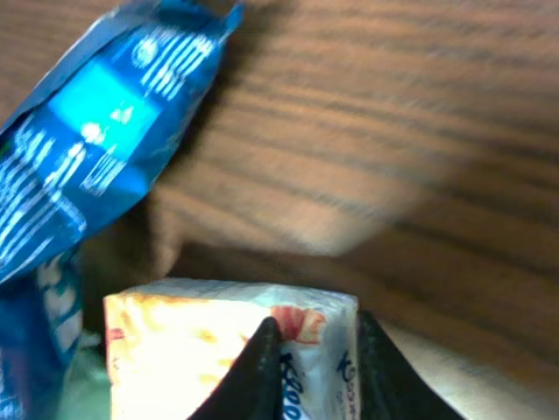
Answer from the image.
Question: Need to know if the surface at column 211, row 216 is further from the camera than the surface at column 529, row 186.
[a] No
[b] Yes
Answer: b

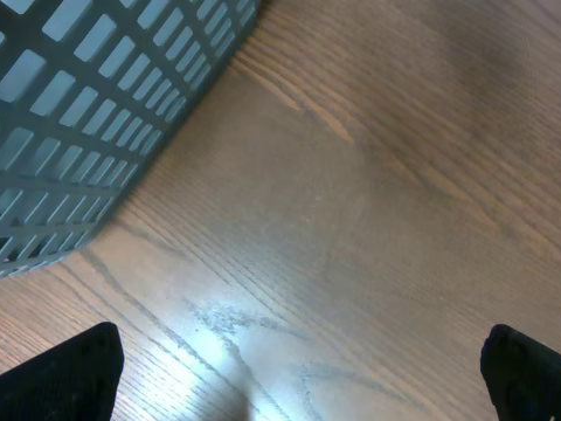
Question: Need to know if the surface at column 33, row 26 is further from the camera than the surface at column 326, row 186.
[a] Yes
[b] No
Answer: b

